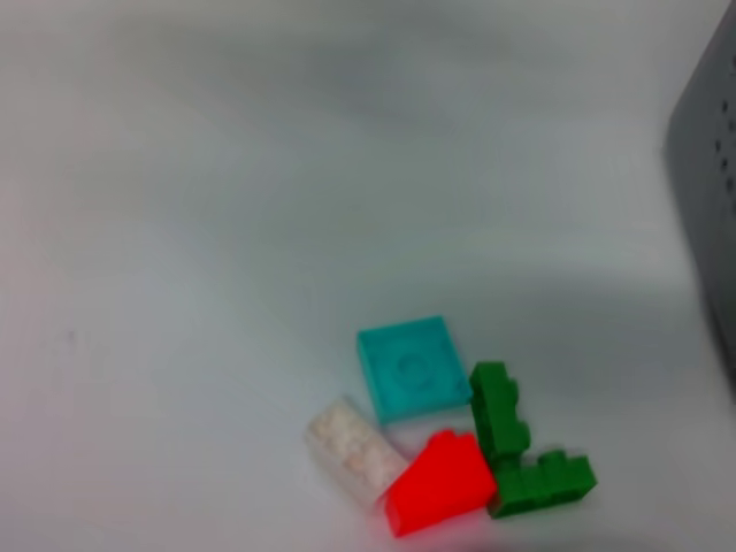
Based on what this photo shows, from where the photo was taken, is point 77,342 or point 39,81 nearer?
point 77,342

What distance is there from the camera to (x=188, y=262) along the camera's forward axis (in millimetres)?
257

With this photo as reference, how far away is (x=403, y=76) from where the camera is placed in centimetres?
33.2

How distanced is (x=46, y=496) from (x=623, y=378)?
192 mm

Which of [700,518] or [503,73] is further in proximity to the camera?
[503,73]

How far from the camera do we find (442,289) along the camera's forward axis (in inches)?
10.39

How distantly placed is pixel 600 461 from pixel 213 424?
12.7 cm

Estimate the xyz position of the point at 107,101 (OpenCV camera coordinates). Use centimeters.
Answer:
(-11.4, -7.6, 29.9)

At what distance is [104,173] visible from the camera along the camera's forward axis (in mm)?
277

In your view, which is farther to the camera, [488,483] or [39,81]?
[39,81]

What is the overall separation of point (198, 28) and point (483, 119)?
14.2 cm

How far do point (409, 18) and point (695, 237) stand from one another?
17.8 centimetres

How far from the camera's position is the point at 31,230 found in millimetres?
258

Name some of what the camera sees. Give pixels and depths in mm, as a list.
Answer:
- teal block (413,366): 231 mm

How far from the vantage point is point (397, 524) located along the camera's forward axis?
0.203m

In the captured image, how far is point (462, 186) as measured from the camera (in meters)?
0.296

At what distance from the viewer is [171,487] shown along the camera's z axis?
0.692ft

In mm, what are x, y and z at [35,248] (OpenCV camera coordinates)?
(-122, -11, 253)
